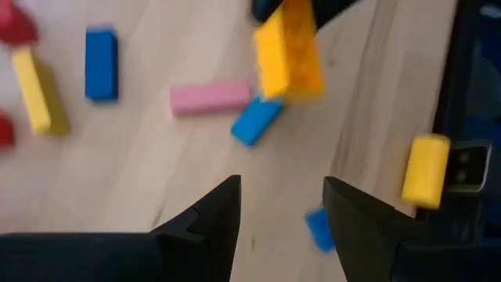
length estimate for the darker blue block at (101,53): 3.0 inches.
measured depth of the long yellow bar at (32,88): 8.4 inches.
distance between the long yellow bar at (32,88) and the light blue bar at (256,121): 7.6 inches.
